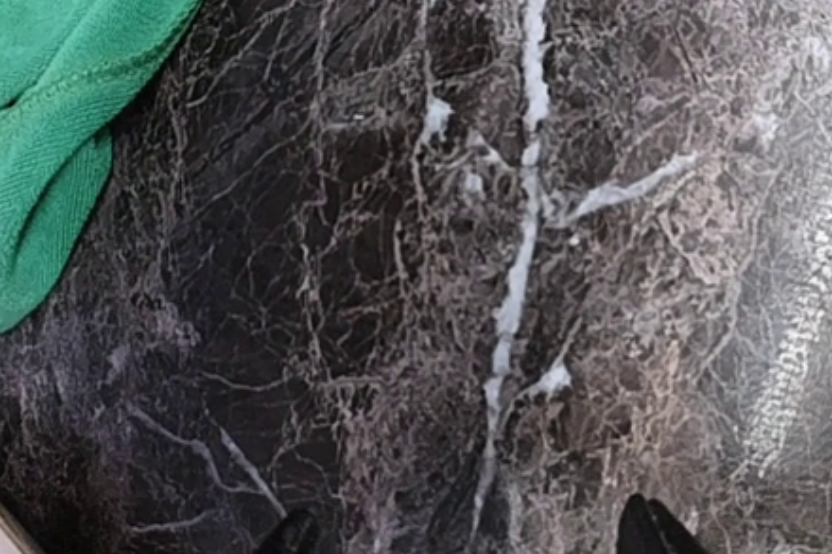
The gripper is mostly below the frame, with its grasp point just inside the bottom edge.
Question: How far is the green towel at pixel (x=10, y=50) displaced vertically from the end effector's aim, in the end effector frame?
Answer: Up 6.0 cm

Question: Which way, and how far, should the hand shift sideways to be centered on the green towel at pixel (x=10, y=50)?
Answer: Left 14.7 cm

Question: Given the gripper's current pointing direction, how far ahead of the fingertips is the green towel at pixel (x=10, y=50)?
Answer: 10.9 cm

